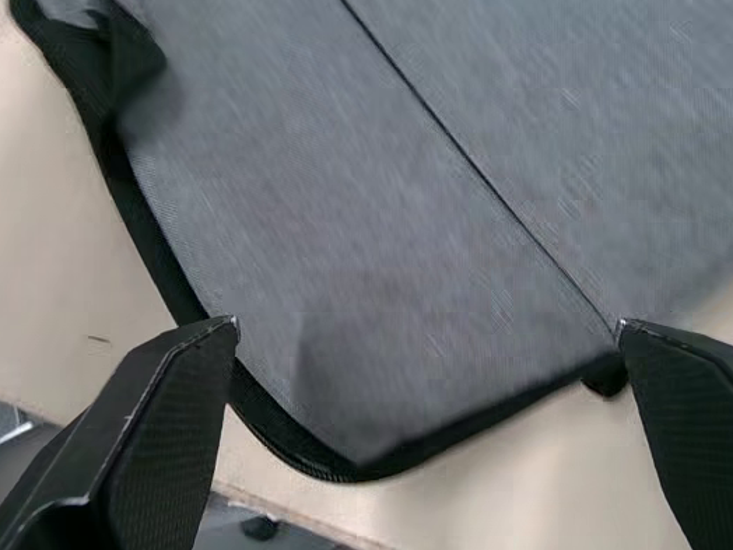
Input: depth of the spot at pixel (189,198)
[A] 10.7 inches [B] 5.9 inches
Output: B
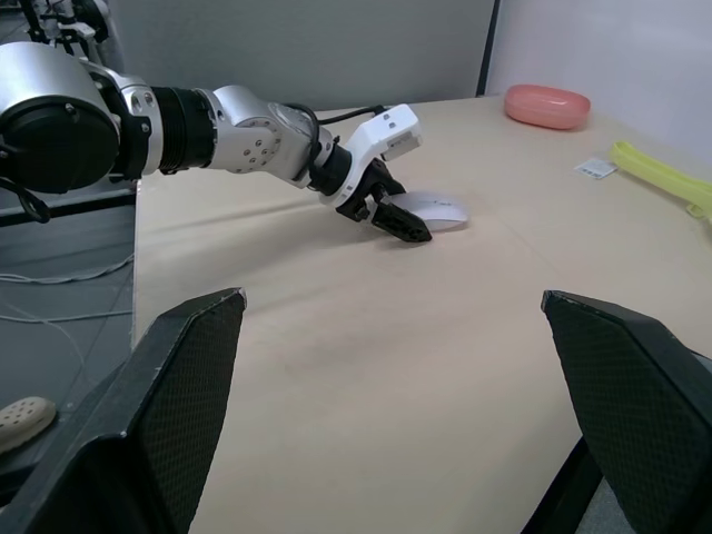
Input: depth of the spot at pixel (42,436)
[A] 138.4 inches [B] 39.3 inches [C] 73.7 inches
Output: B
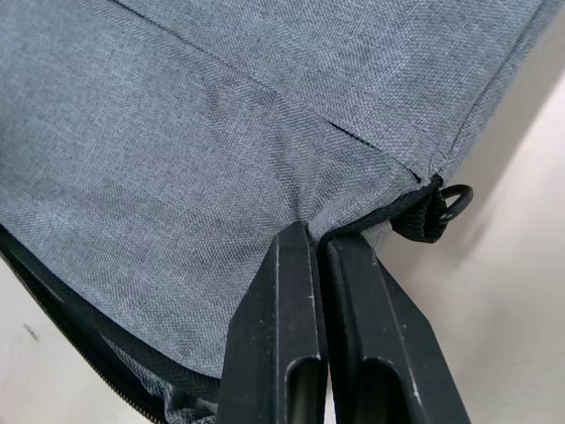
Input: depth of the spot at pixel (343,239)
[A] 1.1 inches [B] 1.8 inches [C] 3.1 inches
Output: C
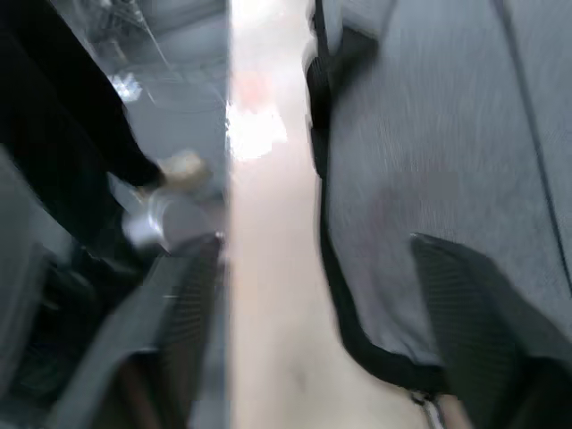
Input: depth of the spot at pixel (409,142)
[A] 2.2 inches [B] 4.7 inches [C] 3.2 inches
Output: B
